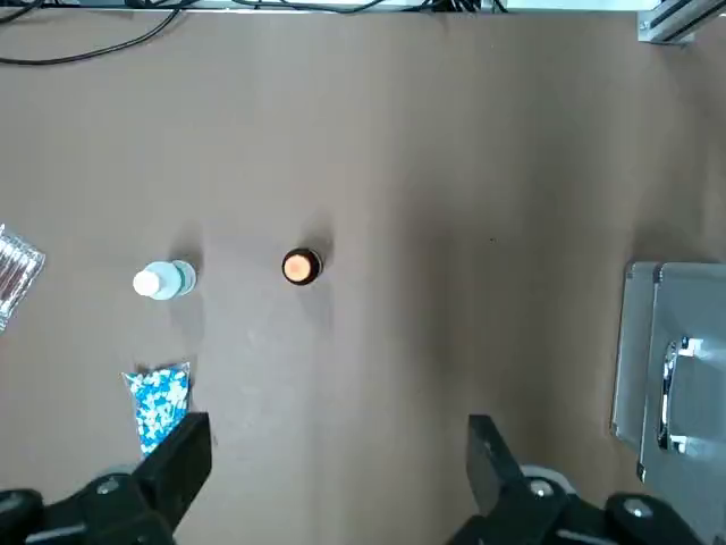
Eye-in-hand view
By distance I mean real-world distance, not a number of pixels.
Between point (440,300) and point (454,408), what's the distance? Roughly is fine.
Approx. 153 mm.

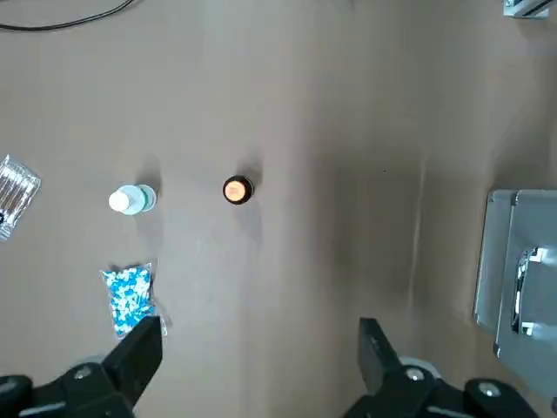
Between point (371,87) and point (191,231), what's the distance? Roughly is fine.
Approx. 401 mm.

